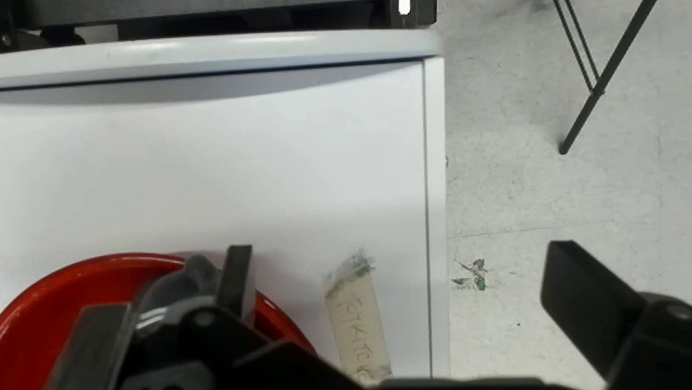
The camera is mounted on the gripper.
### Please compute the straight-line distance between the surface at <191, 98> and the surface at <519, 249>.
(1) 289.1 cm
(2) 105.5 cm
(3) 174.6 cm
2

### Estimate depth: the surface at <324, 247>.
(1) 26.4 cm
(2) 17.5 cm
1

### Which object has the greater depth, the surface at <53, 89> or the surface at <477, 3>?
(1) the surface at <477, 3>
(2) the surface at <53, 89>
1

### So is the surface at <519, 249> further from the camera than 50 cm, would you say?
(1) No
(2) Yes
2

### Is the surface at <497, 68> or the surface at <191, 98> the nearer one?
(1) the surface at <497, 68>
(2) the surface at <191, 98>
2

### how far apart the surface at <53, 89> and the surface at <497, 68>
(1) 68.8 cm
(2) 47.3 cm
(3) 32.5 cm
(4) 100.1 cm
4

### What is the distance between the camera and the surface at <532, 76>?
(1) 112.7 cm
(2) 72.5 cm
1

